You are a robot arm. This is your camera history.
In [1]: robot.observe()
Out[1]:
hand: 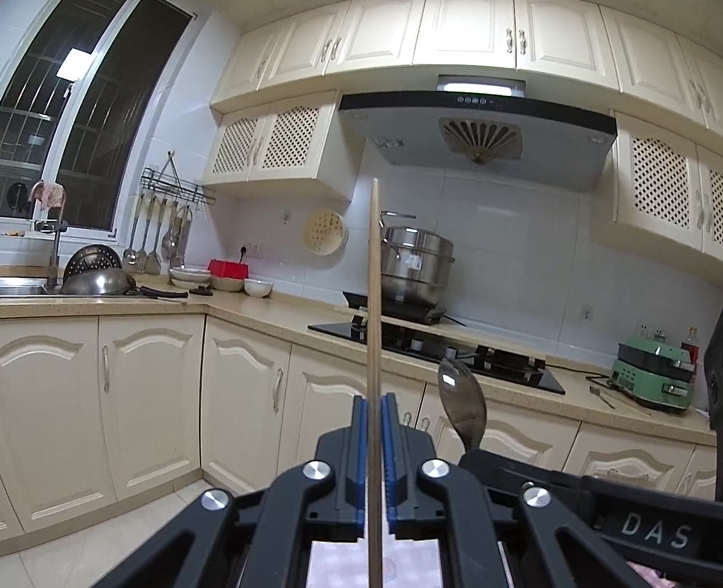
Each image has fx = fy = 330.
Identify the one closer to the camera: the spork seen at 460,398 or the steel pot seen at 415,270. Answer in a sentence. For the spork seen at 460,398 versus the steel pot seen at 415,270, closer to the camera is the spork.
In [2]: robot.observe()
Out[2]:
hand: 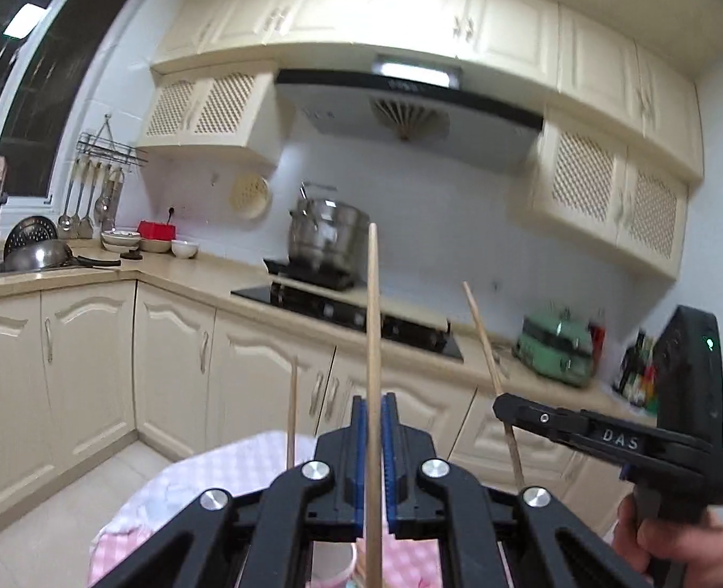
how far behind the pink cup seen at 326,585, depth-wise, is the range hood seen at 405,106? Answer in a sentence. Relative to the camera, the range hood seen at 405,106 is deeper than the pink cup seen at 326,585 by 892 mm.
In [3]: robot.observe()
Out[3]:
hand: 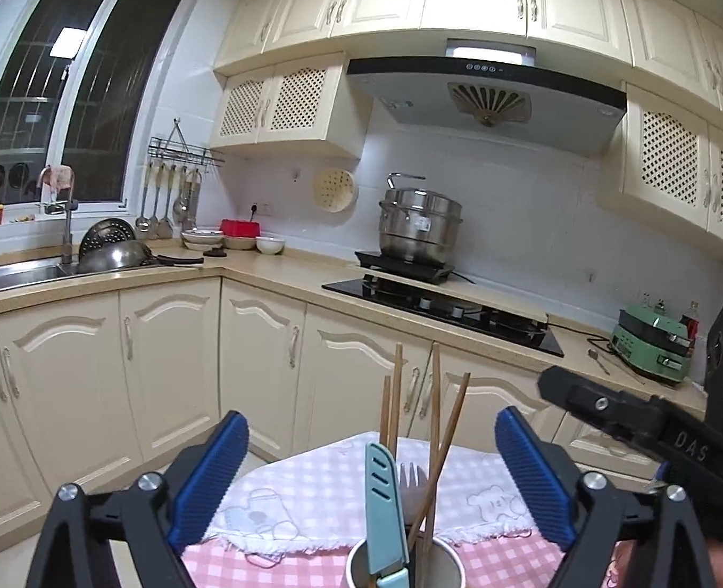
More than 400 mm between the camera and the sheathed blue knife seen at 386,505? No
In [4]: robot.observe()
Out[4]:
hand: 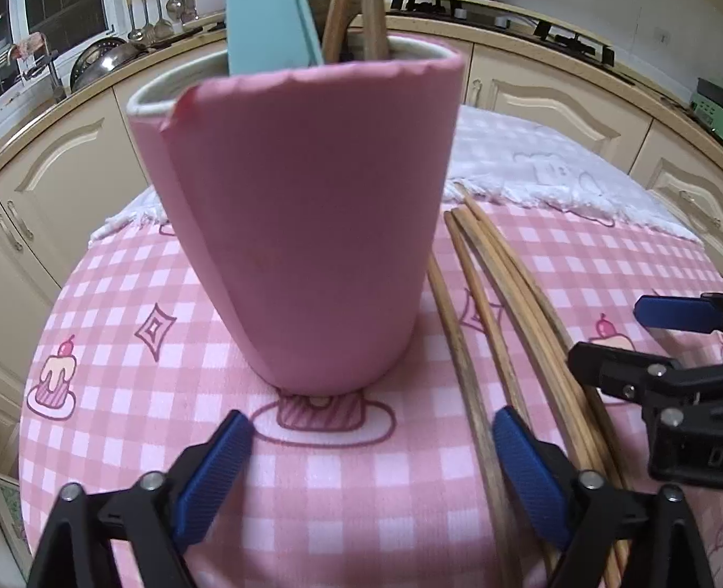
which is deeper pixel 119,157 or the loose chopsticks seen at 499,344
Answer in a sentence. Between pixel 119,157 and the loose chopsticks seen at 499,344, the object deeper in the scene is pixel 119,157.
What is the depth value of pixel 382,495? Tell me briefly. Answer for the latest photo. The range from the camera to pixel 382,495 is 99 mm.
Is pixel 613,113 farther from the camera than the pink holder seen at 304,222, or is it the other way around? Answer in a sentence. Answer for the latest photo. Of pixel 613,113 and the pink holder seen at 304,222, the one farther from the camera is pixel 613,113.
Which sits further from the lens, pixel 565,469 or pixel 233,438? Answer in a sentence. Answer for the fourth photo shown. Of the two, pixel 233,438 and pixel 565,469, the farther is pixel 233,438.
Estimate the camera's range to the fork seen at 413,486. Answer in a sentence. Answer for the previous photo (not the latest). The range from the camera to the fork seen at 413,486 is 196 mm.
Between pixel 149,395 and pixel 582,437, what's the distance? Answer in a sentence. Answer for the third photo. A straight line from pixel 149,395 to pixel 582,437 would be 1385 mm long.
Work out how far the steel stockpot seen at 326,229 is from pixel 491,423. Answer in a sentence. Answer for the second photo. The distance of the steel stockpot seen at 326,229 from pixel 491,423 is about 812 mm.
